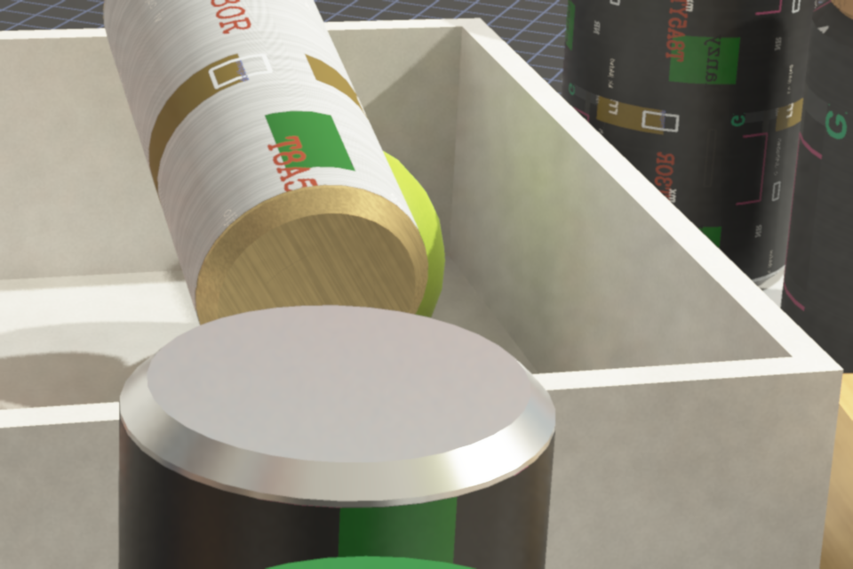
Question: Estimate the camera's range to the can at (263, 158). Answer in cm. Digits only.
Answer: 55.5

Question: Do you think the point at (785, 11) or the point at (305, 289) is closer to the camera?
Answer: point at (305, 289)

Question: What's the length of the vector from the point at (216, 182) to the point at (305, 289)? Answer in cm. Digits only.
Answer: 3.1

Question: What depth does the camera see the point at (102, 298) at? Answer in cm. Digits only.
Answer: 71.7

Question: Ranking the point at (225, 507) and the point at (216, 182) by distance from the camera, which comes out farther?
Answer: point at (216, 182)

